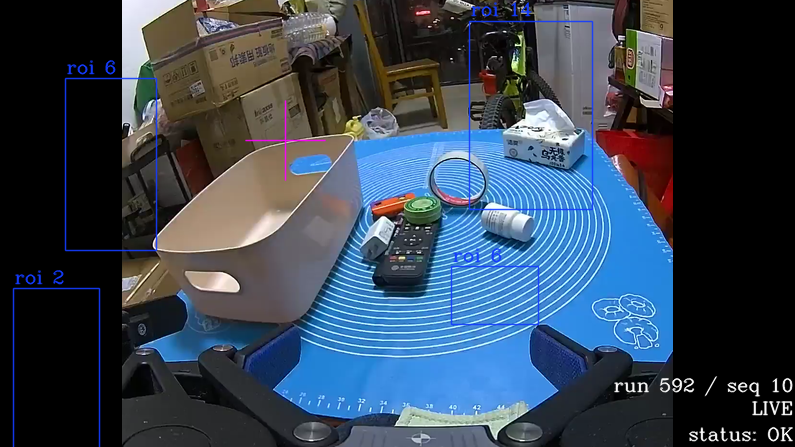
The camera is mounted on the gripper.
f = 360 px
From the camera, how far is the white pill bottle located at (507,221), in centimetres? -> 42.0
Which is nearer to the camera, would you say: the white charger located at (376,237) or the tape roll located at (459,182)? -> white charger
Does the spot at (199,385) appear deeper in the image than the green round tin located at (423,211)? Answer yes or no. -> no
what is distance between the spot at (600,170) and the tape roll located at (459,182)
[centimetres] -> 25.4
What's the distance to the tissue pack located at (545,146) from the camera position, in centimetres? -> 57.4
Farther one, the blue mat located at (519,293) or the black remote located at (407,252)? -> black remote
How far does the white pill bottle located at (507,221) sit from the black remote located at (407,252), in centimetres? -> 12.6
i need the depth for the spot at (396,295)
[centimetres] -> 39.3
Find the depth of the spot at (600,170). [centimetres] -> 55.0
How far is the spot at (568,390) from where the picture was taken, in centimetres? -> 6.6
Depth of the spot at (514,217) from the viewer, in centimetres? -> 42.0
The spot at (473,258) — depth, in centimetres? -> 42.3
